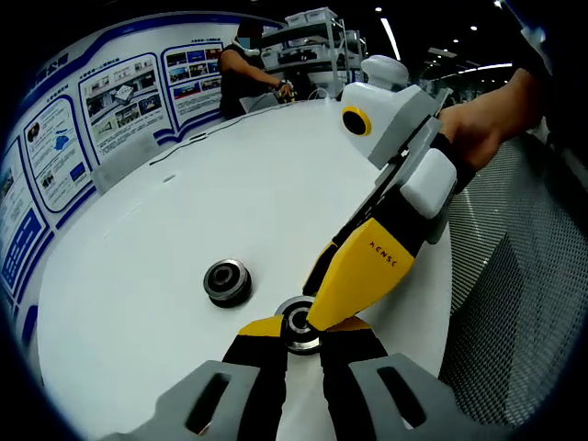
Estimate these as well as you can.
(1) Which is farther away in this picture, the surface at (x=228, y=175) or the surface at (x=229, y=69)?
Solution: Depth comparison of the surface at (x=228, y=175) and the surface at (x=229, y=69): the farther is the surface at (x=229, y=69).
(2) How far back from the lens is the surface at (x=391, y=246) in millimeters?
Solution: From the lens, the surface at (x=391, y=246) is about 73 millimetres away.
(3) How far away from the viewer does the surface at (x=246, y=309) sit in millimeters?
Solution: In camera coordinates, the surface at (x=246, y=309) has a depth of 150 millimetres.
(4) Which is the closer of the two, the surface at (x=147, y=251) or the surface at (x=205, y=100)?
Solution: The surface at (x=147, y=251) and the surface at (x=205, y=100) differ in depth, and the closer of them is the surface at (x=147, y=251).
